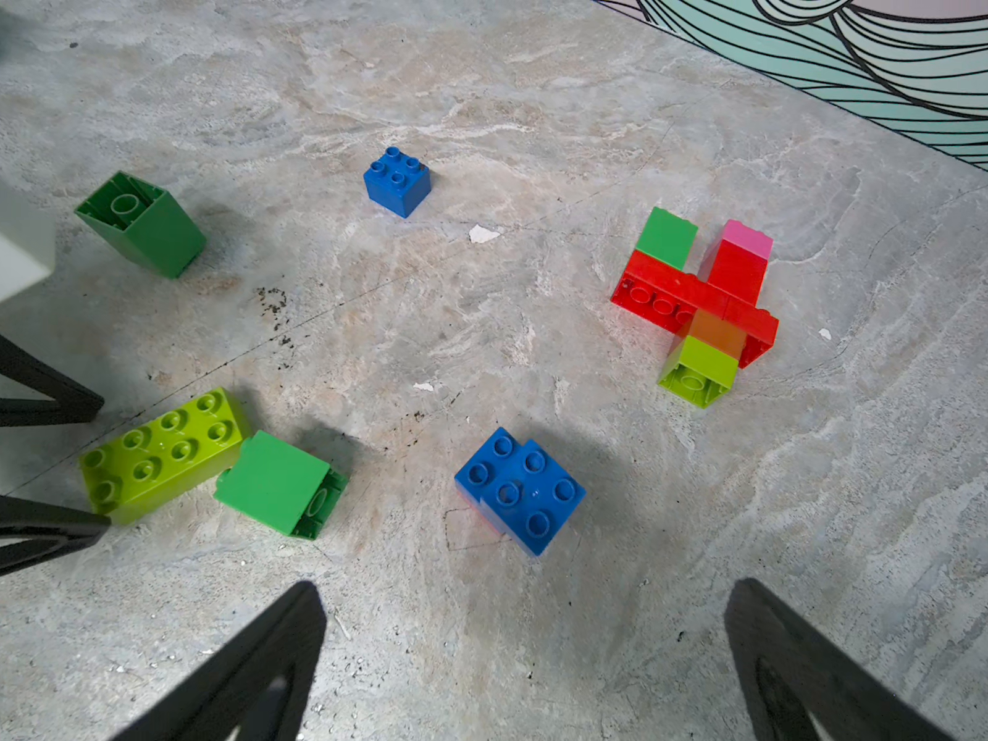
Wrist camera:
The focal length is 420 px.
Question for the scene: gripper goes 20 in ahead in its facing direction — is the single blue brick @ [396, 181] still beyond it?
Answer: No
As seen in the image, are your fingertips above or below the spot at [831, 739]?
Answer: Above
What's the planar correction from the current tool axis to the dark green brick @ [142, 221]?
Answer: Left: 0.206 m; up: 0.053 m
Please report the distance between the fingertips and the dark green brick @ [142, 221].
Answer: About 0.273 m
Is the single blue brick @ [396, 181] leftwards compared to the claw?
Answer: Yes
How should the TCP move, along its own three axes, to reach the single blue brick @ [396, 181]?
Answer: Left: 0.083 m; up: 0.067 m; forward: 0.238 m
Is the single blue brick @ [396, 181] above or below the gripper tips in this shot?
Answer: Above
